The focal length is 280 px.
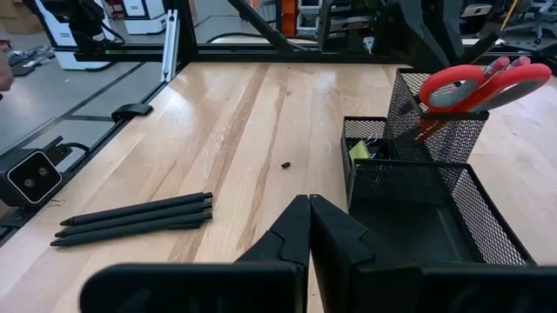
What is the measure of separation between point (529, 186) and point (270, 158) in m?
0.282

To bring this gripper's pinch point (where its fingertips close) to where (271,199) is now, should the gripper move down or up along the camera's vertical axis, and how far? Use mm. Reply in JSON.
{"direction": "down", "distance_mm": 26}

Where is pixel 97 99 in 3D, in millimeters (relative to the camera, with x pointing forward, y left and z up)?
(2280, 1490, 469)

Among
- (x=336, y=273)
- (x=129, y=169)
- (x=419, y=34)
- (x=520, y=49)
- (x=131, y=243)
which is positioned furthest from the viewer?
(x=520, y=49)

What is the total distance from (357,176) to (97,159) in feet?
1.031

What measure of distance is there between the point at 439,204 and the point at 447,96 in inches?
4.69

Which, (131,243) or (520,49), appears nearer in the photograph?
(131,243)

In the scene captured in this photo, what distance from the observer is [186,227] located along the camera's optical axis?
264 millimetres

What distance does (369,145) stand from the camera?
1.051ft

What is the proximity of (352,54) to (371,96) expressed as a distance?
0.154 m

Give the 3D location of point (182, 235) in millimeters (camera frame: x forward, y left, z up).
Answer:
(259, 90, -73)

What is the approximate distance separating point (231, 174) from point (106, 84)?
272.3 centimetres

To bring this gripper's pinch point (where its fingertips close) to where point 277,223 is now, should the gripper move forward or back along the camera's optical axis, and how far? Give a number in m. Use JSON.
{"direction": "back", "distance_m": 0.031}

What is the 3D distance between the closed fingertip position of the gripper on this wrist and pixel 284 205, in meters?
0.178

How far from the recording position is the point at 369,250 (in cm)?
6.2

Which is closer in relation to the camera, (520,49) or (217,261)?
(217,261)

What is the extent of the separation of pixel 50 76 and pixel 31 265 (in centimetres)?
328.0

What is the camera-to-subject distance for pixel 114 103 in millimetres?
2230

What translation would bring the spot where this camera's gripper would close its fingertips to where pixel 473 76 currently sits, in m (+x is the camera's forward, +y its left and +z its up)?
(0.066, -0.111, 0.069)

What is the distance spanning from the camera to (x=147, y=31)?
3.323 meters

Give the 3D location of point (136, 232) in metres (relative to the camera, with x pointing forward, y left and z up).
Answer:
(0.260, 0.134, -0.071)

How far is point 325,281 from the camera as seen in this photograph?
0.078 metres

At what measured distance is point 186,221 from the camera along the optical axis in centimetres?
26.6

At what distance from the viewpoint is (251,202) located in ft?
0.946

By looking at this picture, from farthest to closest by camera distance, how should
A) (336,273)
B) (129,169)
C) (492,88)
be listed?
(129,169) → (492,88) → (336,273)

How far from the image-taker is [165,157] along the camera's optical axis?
34.9cm

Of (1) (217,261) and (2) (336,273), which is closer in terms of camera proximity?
(2) (336,273)
